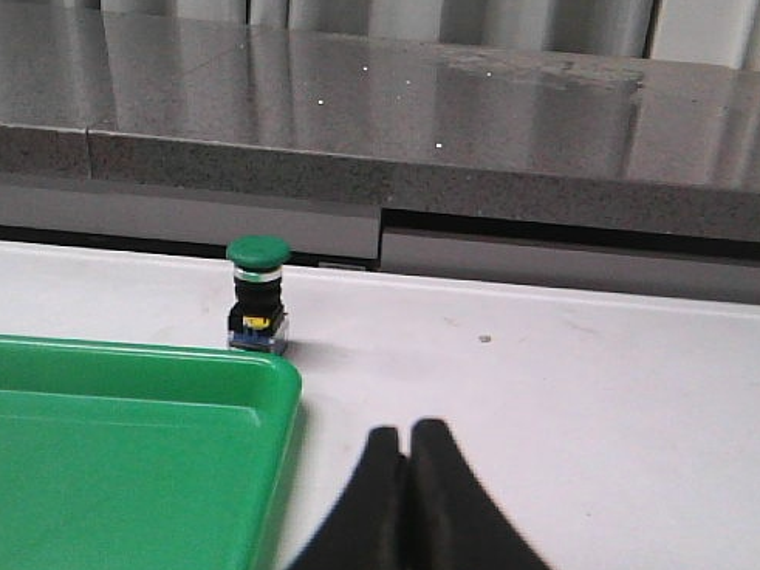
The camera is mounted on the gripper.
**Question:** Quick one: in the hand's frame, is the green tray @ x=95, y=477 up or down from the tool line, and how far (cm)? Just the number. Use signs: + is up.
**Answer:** -16.1

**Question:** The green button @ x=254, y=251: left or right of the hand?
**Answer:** left

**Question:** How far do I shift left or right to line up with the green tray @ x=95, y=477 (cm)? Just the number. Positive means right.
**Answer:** -15.8

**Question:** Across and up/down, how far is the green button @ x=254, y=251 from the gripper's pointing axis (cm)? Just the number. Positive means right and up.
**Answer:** (-9.3, -7.9)

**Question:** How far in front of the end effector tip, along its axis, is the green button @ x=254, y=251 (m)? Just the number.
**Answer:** 0.342

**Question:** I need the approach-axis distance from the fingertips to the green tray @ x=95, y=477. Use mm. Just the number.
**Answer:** 229

